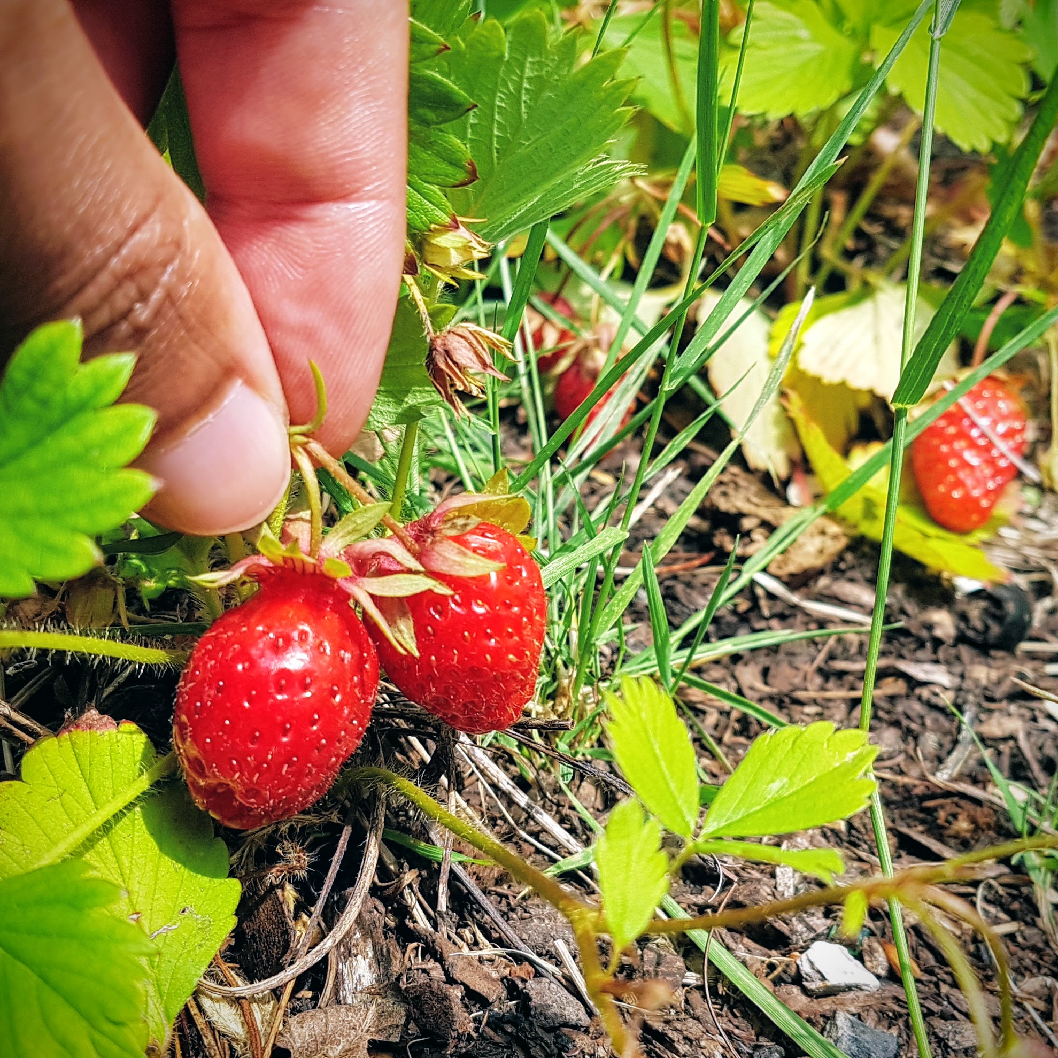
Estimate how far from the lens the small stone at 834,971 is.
14.9 centimeters

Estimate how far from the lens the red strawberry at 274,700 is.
12.3 centimeters

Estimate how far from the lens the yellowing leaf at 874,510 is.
20.7 centimeters

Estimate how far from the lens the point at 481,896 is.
14.5 centimeters

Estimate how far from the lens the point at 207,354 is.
13.1 centimeters

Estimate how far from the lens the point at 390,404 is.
15.3 centimeters

